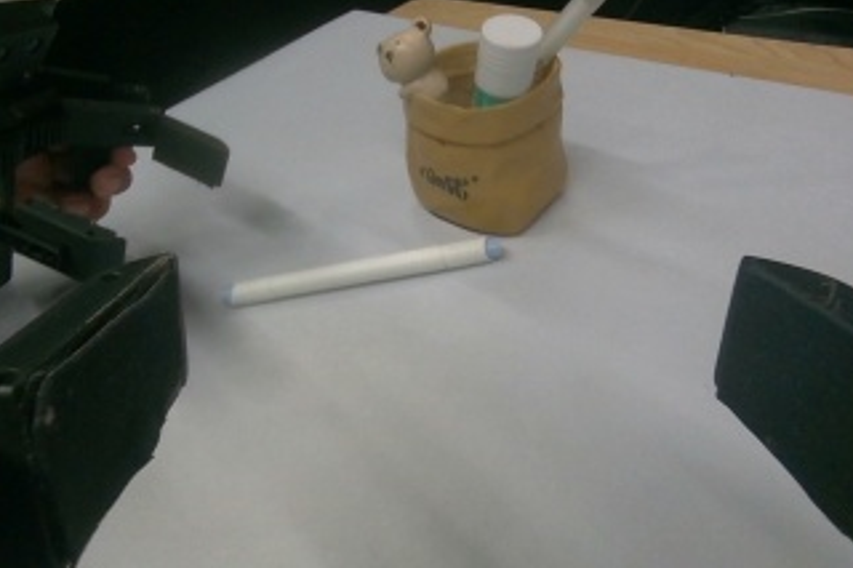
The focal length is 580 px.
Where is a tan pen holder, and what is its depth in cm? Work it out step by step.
Position in the image: (489, 166)
Endpoints: (409, 138), (561, 138)
Size in the image = 561 - 409 = 152 px
Physical size ~ 7.5 cm
Depth = focal length * physical size / size in the image = 580 * 7.5 / 152 = 28.6 cm
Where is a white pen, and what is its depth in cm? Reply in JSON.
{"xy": [475, 252], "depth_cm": 28.5}
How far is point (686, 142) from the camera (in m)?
0.327
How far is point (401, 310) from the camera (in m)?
0.280
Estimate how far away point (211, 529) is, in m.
0.217
